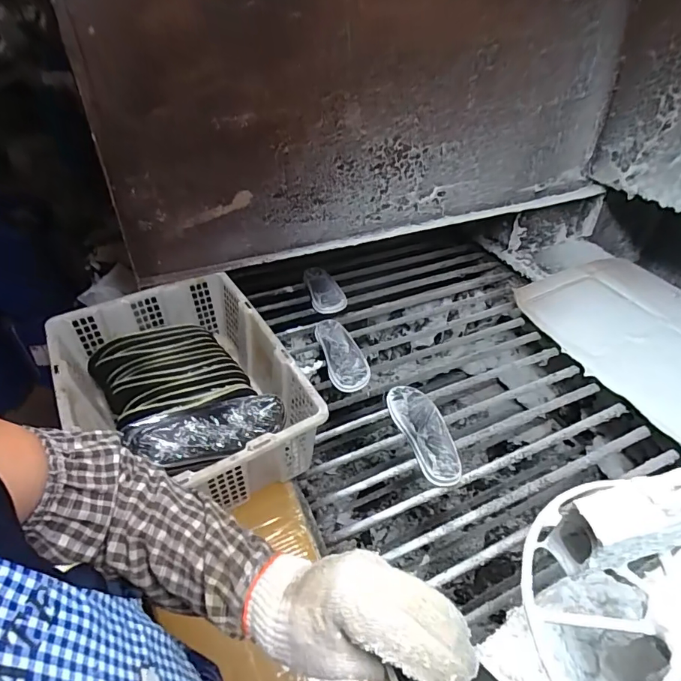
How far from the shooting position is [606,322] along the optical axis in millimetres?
1082

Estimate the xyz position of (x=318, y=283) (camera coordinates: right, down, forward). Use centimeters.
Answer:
(-6.3, -16.2, 127.7)

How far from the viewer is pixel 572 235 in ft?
4.670

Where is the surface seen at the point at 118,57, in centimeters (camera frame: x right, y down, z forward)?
(-35.3, -45.1, 70.9)

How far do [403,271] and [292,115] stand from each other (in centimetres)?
64.2

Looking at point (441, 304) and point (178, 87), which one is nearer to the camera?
point (178, 87)

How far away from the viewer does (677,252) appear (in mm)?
1601

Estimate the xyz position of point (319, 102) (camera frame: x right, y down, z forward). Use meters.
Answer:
(-0.041, -0.473, 0.885)

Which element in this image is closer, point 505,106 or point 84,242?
point 505,106

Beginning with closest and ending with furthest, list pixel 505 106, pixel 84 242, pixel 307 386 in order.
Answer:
pixel 307 386 < pixel 505 106 < pixel 84 242

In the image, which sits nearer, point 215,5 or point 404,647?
point 404,647

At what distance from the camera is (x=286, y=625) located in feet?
1.025

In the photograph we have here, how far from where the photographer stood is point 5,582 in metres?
0.229

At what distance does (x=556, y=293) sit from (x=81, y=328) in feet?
3.767

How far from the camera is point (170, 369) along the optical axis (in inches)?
33.61

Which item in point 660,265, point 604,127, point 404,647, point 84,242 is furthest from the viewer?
point 660,265

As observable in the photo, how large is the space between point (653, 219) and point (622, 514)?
1523 mm

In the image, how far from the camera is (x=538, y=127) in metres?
1.129

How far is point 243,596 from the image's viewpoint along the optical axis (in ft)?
1.123

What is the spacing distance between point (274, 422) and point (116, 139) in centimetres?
54.7

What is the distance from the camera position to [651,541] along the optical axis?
385mm

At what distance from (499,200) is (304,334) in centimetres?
64.7

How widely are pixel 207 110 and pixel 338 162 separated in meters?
0.286
